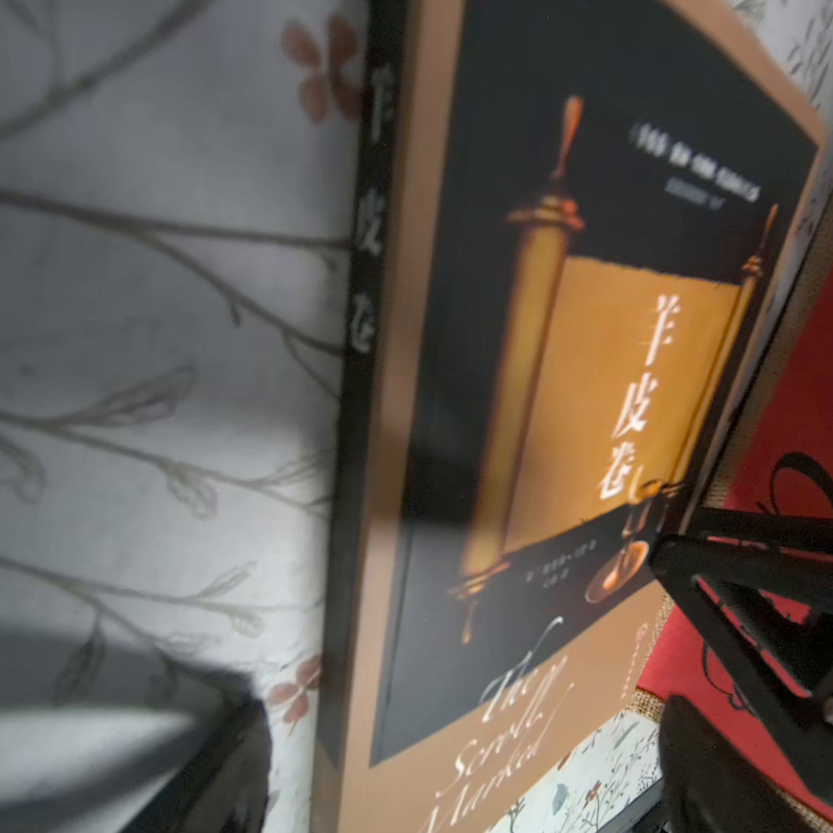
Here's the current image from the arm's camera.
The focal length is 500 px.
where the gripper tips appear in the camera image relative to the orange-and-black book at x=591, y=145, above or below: Below.
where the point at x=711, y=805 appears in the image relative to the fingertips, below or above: Below.
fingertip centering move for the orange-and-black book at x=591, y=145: Right by 2.2 cm, up by 9.2 cm.
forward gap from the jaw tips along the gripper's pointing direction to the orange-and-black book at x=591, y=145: 3.3 cm.
